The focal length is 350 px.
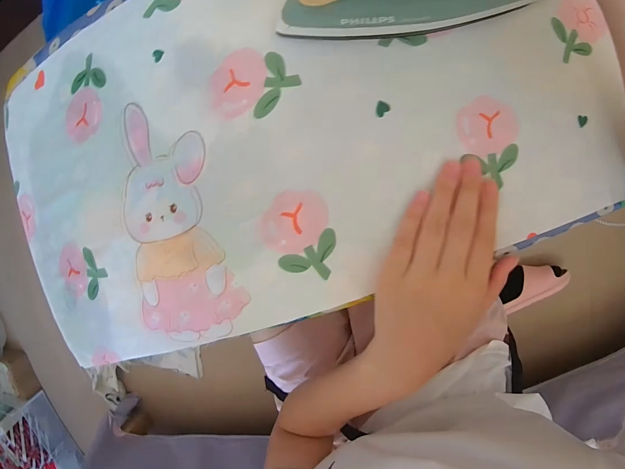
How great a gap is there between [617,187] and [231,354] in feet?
2.852

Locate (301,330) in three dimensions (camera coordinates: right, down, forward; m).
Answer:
(-0.018, 0.120, 0.431)

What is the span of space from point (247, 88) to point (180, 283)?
14.7 centimetres

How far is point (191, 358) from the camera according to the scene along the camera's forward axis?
0.854 meters

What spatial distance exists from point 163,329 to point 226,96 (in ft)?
0.605

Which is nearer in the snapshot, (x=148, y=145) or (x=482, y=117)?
(x=482, y=117)

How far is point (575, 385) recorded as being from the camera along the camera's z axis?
0.530 metres

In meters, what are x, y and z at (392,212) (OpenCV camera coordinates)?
(0.053, -0.015, 0.230)

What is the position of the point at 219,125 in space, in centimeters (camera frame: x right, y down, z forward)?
(-6.6, -7.2, 22.6)

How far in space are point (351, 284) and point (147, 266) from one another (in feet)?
0.514

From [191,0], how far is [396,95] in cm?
17.1

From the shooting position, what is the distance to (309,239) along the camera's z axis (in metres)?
0.237

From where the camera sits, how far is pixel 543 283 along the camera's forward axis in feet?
2.081

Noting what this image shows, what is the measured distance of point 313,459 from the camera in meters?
0.316

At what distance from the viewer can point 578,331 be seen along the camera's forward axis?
0.844 m

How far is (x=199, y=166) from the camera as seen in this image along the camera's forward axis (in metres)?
0.233

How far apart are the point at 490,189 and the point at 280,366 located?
1.140ft

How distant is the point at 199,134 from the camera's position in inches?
8.97

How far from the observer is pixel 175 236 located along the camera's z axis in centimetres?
24.4

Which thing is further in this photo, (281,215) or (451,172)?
(281,215)
